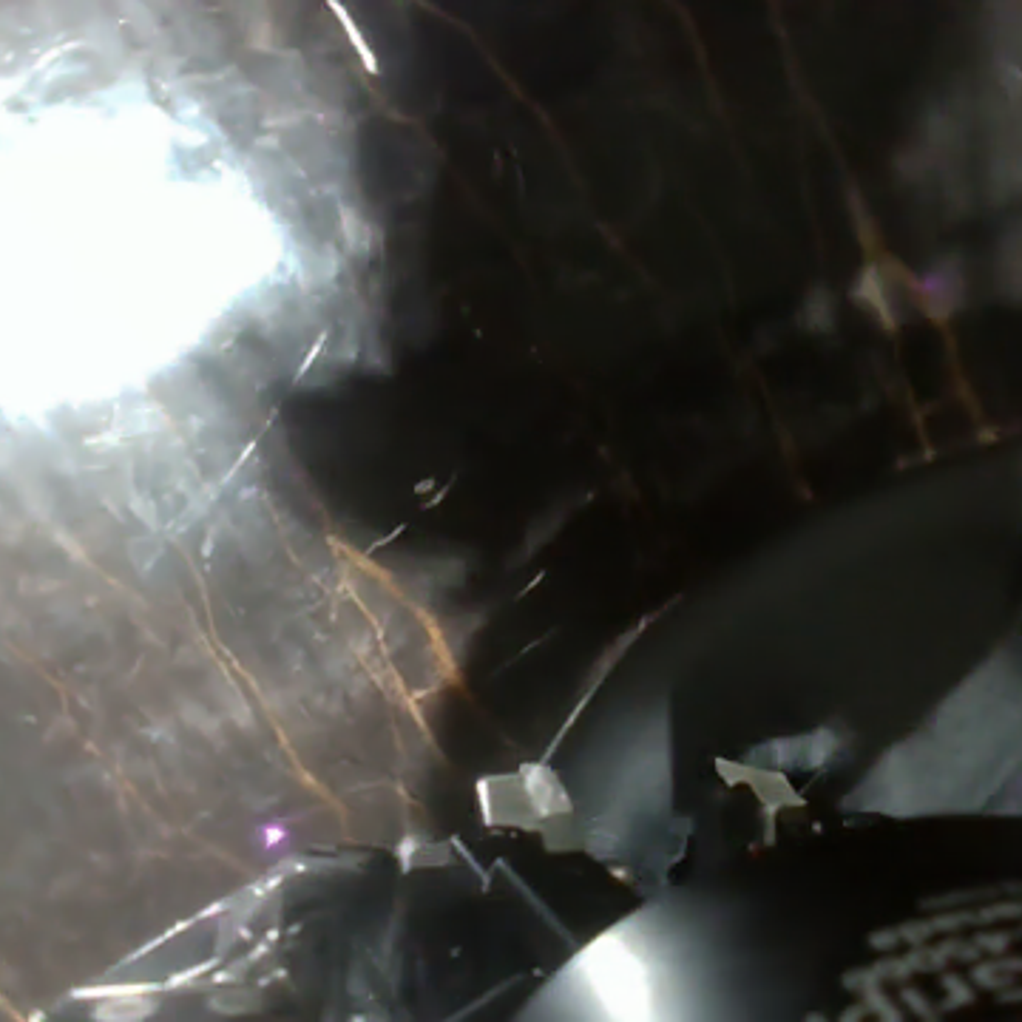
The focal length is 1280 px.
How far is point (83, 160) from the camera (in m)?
0.281
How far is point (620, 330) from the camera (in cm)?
30.8
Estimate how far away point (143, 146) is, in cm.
28.2
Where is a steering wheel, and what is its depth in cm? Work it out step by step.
Pixel: (836, 637)
Opposite edges: (871, 493), (968, 679)
Size in pixels = √((968 - 871)² + (679 - 493)²) = 210 px
True size ≈ 3.7 cm
Depth = focal length · true size / size in pixels = 1280 · 3.7 / 210 = 22.6 cm
